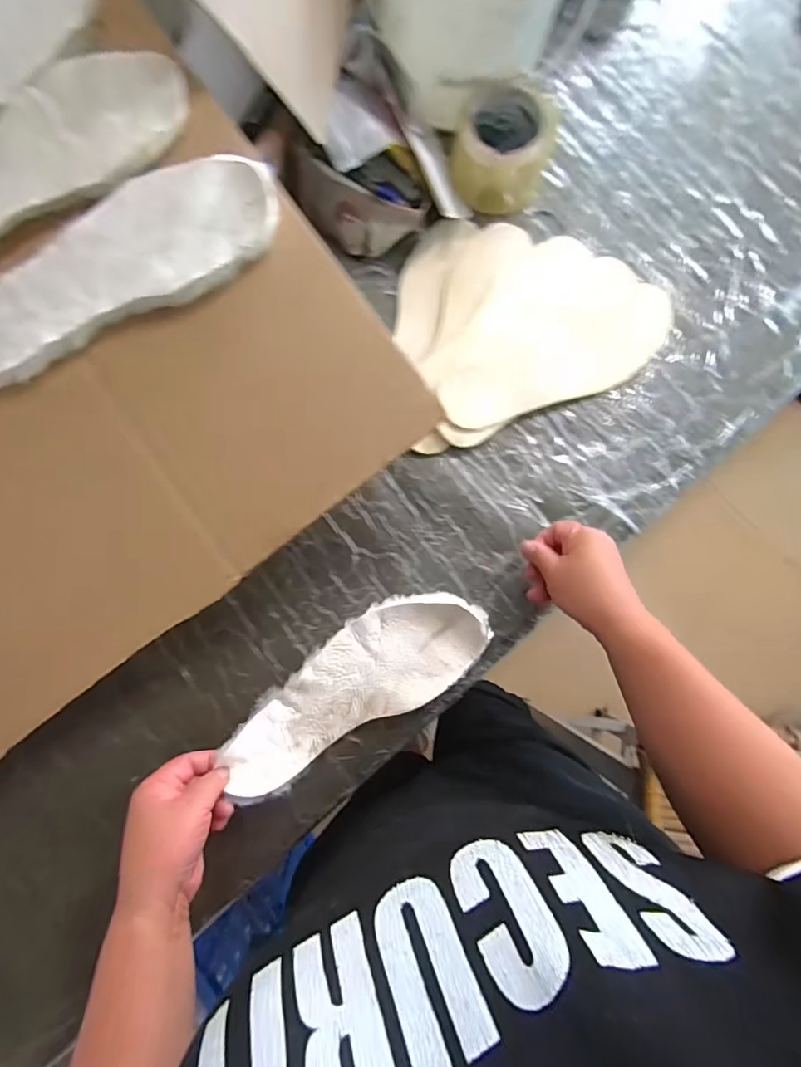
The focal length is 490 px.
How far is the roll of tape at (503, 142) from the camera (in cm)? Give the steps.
Endpoints: (503, 83), (503, 217)
Physical size ~ 14.3 cm
Size in pixels = 217 - 83 = 134 px
Distance from the camera = focal length * physical size / size in pixels = 490 * 14.3 / 134 = 52.3 cm
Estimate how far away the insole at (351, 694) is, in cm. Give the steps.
Endpoints: (225, 788), (486, 613)
Physical size ~ 29.6 cm
Size in pixels = sqrt((486 - 225)**2 + (788 - 613)**2) = 314 px
Distance from the camera = focal length * physical size / size in pixels = 490 * 29.6 / 314 = 46.2 cm
